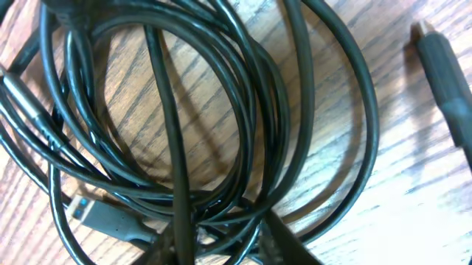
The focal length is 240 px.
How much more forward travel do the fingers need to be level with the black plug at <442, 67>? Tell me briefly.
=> Still 0.005 meters.
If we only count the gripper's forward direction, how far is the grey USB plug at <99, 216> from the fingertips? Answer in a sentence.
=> I'd say 0.024 meters.
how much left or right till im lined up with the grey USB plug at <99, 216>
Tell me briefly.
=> From here, 0.072 meters left.
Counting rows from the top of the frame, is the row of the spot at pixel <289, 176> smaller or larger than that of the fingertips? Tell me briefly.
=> The row number is smaller for the spot at pixel <289, 176>.
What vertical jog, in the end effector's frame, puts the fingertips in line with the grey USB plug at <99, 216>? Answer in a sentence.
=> Shift 0.024 meters down.
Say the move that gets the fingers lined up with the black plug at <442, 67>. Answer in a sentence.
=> Slide 0.066 meters right and 0.058 meters up.
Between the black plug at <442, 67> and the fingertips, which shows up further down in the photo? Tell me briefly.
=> The fingertips are further down in the photo.
